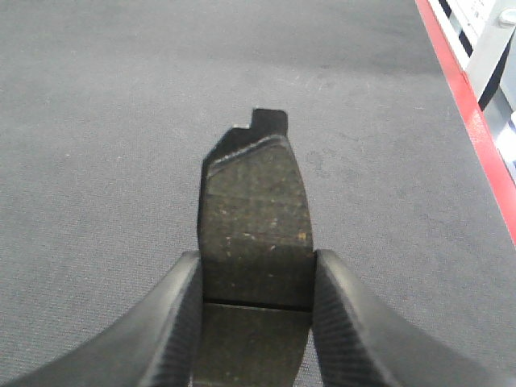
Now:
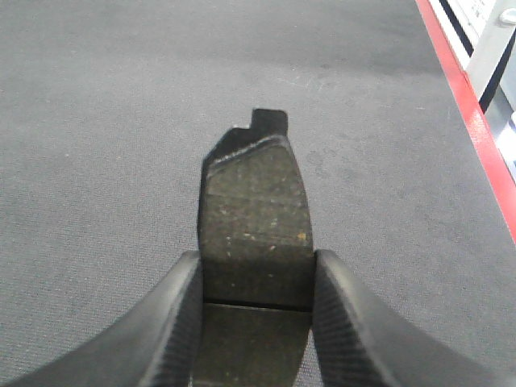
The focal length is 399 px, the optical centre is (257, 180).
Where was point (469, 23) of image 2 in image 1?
[469, 24]
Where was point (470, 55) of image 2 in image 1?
[469, 55]
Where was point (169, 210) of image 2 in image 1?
[169, 210]
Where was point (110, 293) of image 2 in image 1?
[111, 292]
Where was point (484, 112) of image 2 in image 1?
[483, 112]
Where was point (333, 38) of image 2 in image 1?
[333, 38]
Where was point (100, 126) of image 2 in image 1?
[100, 126]
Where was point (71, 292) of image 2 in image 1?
[71, 291]
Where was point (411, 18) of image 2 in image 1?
[411, 18]
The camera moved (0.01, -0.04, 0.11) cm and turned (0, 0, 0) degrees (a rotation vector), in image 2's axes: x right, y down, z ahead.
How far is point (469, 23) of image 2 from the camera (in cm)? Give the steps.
Same point in image 1: (469, 24)
Lens distortion: small
With the camera's turn undone = (469, 24) rotated by (0, 0, 0) degrees = (469, 24)
Shift in y = 24 - 23 = 1 px, too small to triangulate
Depth by eye ≈ 66.2 cm
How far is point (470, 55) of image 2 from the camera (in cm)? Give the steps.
Same point in image 1: (469, 55)
Lens distortion: small
With the camera's turn undone = (469, 55) rotated by (0, 0, 0) degrees = (469, 55)
Shift in x = 469 - 470 = -1 px, too small to triangulate
Depth by eye ≈ 63.8 cm
